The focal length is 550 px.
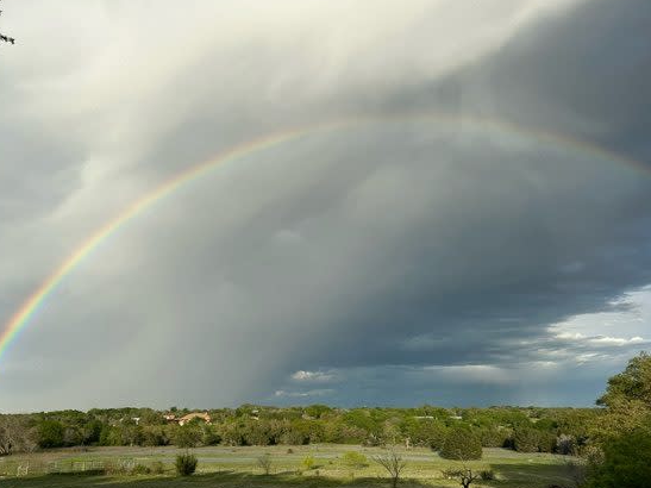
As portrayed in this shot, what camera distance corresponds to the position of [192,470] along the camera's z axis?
6293cm

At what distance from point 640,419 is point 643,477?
1805 cm

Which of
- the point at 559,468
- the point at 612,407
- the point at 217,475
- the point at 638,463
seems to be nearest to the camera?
the point at 638,463

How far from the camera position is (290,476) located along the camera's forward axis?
60.7m

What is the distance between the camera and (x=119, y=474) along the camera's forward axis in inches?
2470

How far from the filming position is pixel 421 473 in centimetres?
6873

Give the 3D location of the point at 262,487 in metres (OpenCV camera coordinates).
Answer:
(-6.06, 23.26, 52.11)

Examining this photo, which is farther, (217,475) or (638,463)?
(217,475)

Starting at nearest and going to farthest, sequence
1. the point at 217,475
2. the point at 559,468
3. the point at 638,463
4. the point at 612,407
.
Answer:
1. the point at 638,463
2. the point at 612,407
3. the point at 217,475
4. the point at 559,468

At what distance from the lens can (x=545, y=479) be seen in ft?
206

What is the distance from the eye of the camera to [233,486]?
5252 centimetres

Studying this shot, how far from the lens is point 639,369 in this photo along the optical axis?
54756 millimetres

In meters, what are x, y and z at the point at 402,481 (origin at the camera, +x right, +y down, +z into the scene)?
(8.05, 24.81, 57.44)

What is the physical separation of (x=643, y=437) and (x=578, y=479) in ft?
96.7

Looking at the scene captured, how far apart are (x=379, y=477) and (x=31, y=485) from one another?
35414 millimetres

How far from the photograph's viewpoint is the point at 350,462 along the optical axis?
246ft

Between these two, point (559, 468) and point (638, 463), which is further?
point (559, 468)

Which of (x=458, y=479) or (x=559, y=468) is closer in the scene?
(x=458, y=479)

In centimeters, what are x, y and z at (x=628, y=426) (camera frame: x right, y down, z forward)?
(2038, 1228, 3747)

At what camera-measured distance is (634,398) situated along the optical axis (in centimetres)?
5351

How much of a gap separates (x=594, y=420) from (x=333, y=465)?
37592 millimetres

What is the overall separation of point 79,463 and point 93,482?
2489cm

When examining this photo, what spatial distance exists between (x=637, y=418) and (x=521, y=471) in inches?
1359
